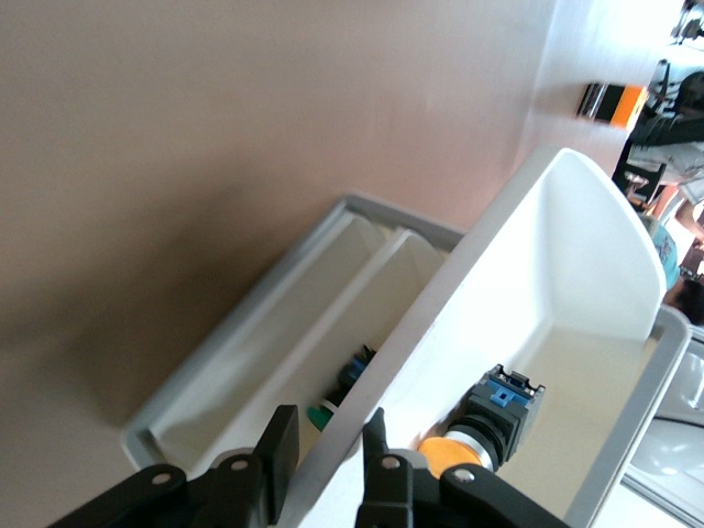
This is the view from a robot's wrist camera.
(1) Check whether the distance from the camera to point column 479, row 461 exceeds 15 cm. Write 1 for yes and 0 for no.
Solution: 1
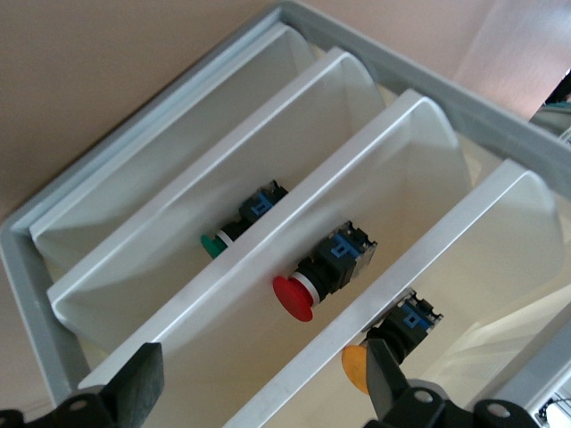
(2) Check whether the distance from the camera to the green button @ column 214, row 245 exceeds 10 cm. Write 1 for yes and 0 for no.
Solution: 1
